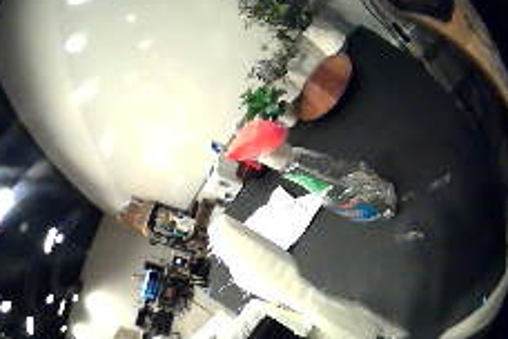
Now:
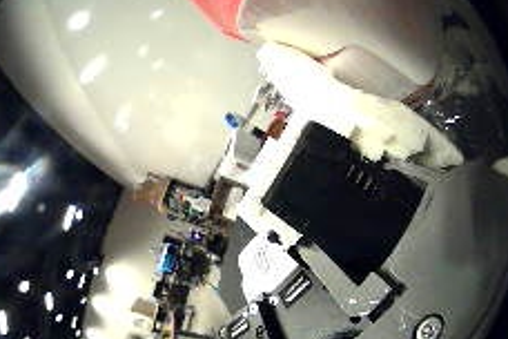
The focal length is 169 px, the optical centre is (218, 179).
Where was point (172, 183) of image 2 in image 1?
[156, 206]
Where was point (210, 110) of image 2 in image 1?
[196, 139]
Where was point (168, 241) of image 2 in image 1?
[150, 268]
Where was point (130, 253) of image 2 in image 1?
[110, 281]
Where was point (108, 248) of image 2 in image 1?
[87, 276]
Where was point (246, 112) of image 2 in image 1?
[225, 140]
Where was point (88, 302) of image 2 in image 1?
[68, 330]
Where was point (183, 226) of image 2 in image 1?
[165, 252]
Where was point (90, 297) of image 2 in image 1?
[70, 325]
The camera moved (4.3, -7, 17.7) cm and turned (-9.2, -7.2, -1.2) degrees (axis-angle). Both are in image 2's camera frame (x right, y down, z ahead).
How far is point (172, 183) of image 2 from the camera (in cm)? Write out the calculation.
In image 1: (156, 206)
Lens distortion: small
Corrected for the turn = (156, 206) rotated by (9.2, 7.2, 1.2) degrees = (180, 177)
Parallax in x = 180 - 172 = 8 px, too small to triangulate
Estimated depth ~ 266.5 cm
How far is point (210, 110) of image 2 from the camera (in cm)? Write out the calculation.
In image 1: (196, 139)
Lens distortion: small
Corrected for the turn = (196, 139) rotated by (9.2, 7.2, 1.2) degrees = (218, 109)
Parallax in x = 218 - 210 = 8 px, too small to triangulate
Estimated depth ~ 98.3 cm
